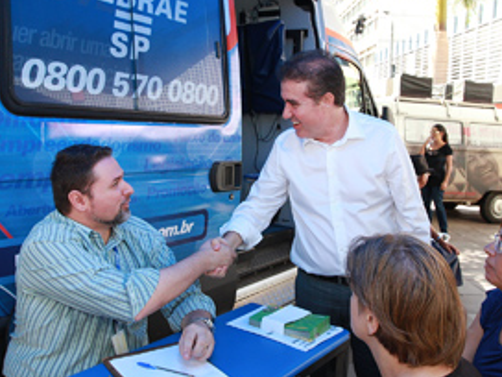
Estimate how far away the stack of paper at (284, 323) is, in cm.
210.7
